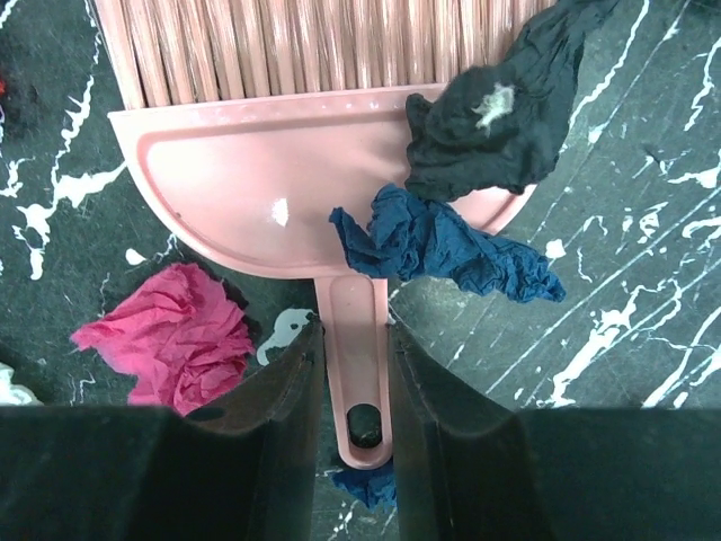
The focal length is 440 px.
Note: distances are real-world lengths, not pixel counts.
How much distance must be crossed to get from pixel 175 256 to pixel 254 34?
0.233ft

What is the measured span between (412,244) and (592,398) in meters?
0.103

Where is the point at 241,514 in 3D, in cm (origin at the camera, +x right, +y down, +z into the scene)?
(-1.5, 2.9, 5.3)

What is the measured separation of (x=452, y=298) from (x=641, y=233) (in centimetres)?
6.3

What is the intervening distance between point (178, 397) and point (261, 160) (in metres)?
0.079

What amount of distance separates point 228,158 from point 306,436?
0.079 m

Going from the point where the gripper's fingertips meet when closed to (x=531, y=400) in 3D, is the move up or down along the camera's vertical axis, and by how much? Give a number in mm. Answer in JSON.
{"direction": "down", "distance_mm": 27}

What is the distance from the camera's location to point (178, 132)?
0.121m

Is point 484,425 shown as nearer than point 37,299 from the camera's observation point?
Yes

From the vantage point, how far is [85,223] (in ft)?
0.454

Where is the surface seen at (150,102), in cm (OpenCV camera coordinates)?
(-5.8, -4.8, 12.0)

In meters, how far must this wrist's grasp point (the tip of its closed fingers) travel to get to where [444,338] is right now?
0.031

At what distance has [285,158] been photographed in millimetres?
126

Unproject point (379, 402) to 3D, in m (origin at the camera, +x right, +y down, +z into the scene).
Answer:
(0.007, 0.047, 0.161)

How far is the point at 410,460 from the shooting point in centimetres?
8.7

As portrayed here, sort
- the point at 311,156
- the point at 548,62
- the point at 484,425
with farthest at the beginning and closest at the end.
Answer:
the point at 311,156, the point at 548,62, the point at 484,425

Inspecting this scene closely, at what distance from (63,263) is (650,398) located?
8.43 inches

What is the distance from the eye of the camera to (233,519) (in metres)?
0.050

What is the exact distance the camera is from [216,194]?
0.130m

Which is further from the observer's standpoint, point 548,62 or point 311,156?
point 311,156

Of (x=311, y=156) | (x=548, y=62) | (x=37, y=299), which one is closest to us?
(x=548, y=62)

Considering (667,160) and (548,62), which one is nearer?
(548,62)

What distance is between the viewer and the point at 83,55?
0.120m

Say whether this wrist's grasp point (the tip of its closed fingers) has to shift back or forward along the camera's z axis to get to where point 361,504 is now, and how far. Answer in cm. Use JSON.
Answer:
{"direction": "forward", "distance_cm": 3.7}

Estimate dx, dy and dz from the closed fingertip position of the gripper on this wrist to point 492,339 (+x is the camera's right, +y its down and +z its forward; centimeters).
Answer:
(4.8, 0.3, 0.6)

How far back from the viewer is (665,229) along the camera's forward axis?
14.0 cm

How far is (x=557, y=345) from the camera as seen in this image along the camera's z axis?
15.6 centimetres
